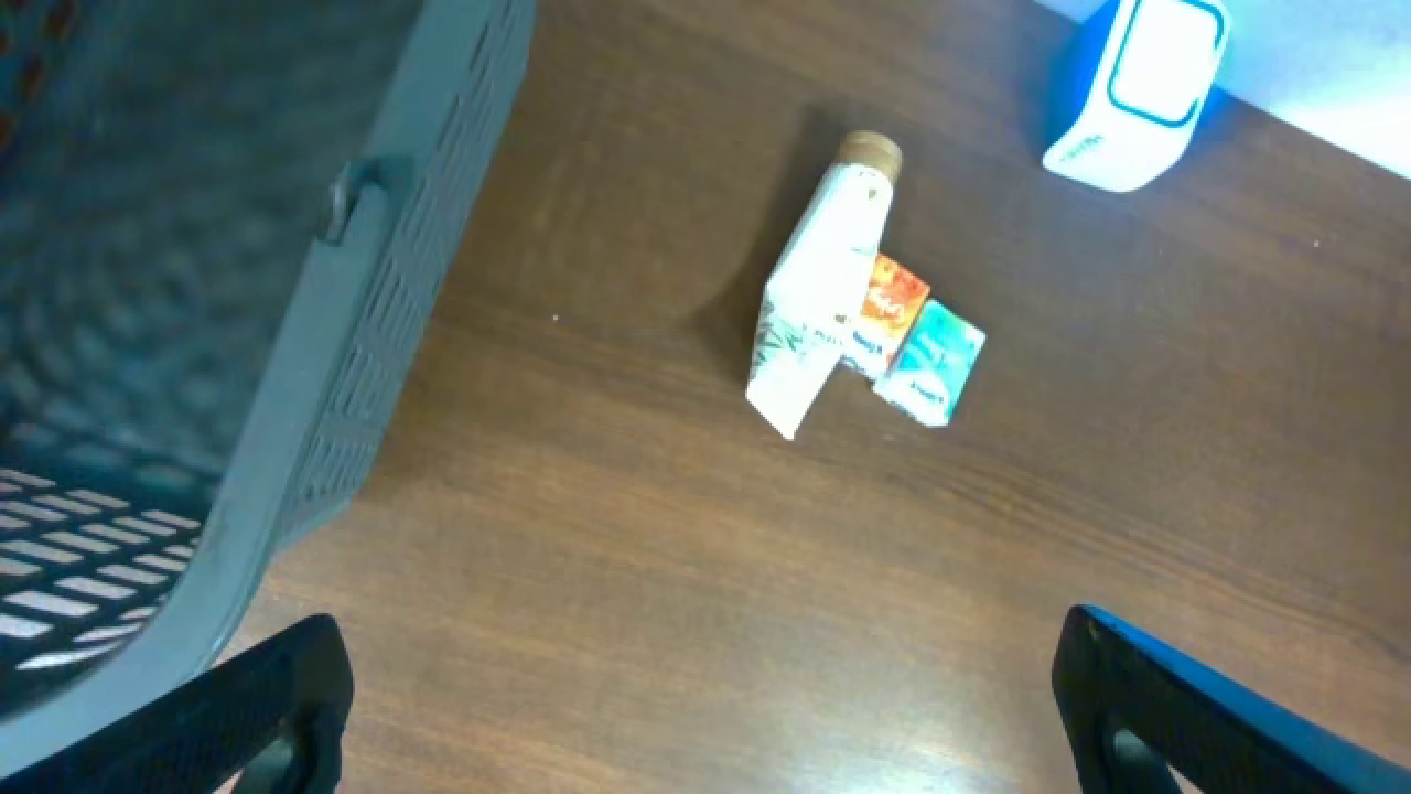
Grasp planning: width of the teal packet near (x=922, y=382)? 50 millimetres
The teal packet near (x=922, y=382), length end to end? 78 millimetres
Between the teal packet near (x=922, y=382) and the white barcode scanner near (x=1149, y=47), what's the distance? 297 millimetres
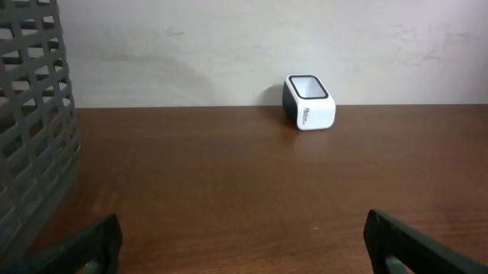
Grasp planning: width of the white barcode scanner near (x=309, y=103)? 120 millimetres
Between the white barcode scanner near (x=309, y=103) and the grey basket near (x=46, y=134), what's the distance? 437 millimetres
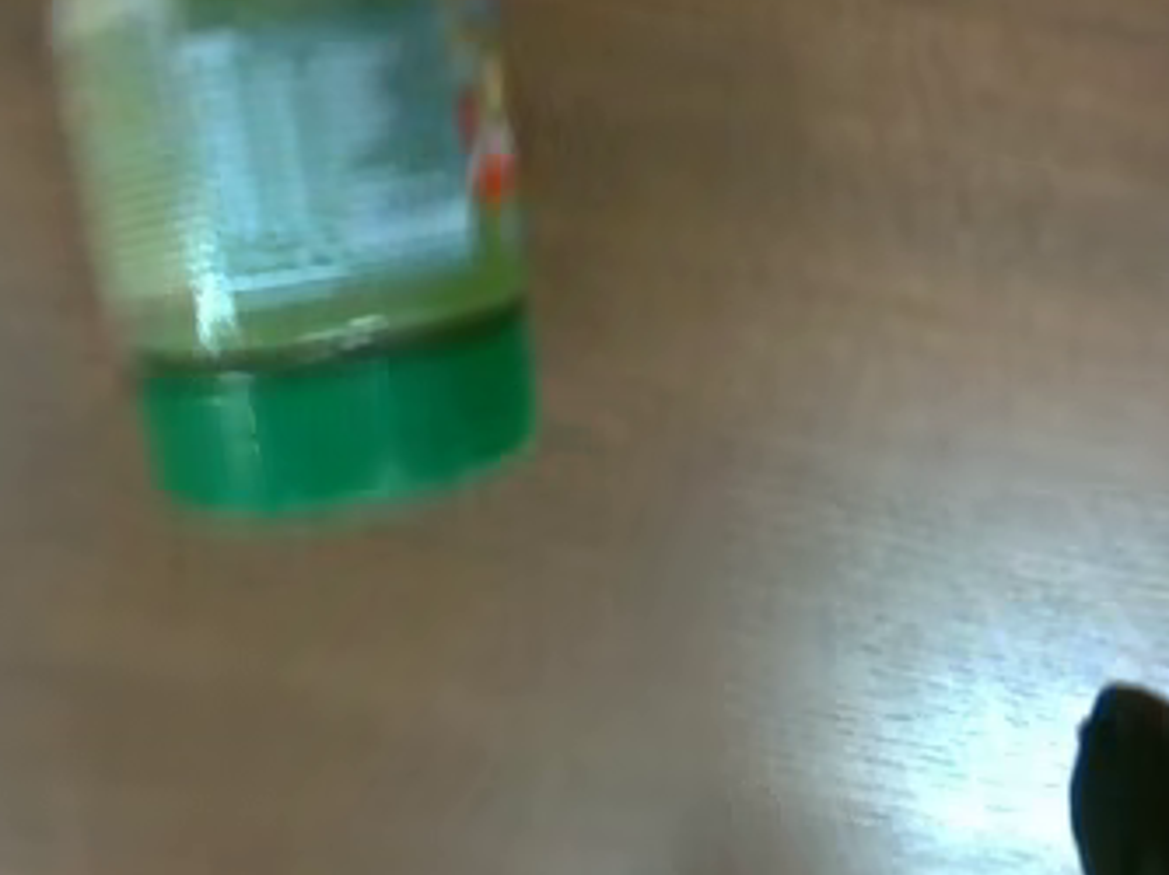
Grasp planning: width of the green lid near (x=355, y=428)? 22 millimetres
Between the green-lidded jar near (x=278, y=54) and the green lid near (x=355, y=428), what's the distance? 54 millimetres
